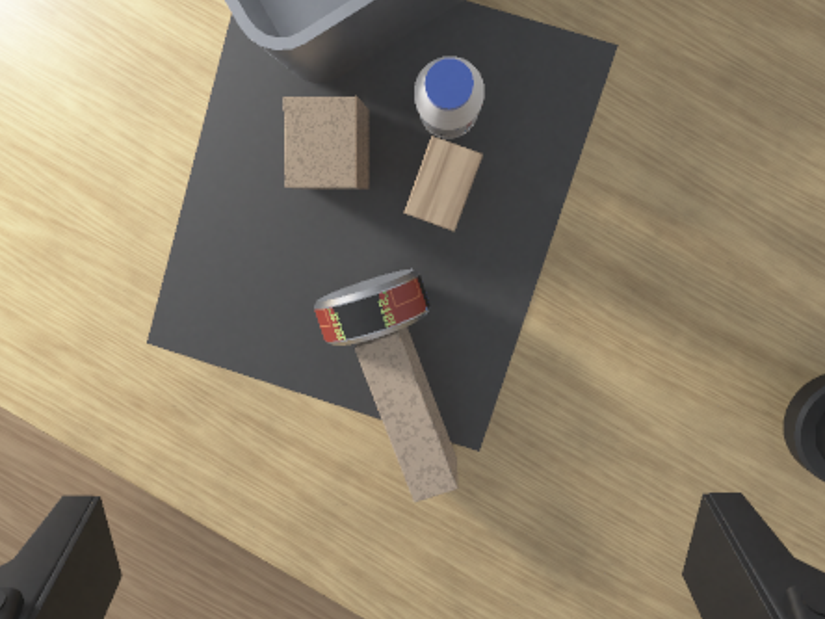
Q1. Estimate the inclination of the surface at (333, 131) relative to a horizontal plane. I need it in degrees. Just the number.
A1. 0

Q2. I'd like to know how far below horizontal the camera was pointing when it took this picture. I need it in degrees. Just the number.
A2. 80

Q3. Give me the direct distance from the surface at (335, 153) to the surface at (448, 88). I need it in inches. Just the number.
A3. 3.8

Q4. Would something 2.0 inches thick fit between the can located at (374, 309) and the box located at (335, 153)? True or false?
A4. true

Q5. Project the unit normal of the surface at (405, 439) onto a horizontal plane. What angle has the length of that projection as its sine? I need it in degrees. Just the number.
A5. 0

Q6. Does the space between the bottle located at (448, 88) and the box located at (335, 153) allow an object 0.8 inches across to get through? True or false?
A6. true

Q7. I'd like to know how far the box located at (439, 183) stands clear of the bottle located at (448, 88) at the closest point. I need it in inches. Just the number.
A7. 0.4

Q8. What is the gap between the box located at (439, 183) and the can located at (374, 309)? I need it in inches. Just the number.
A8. 1.7

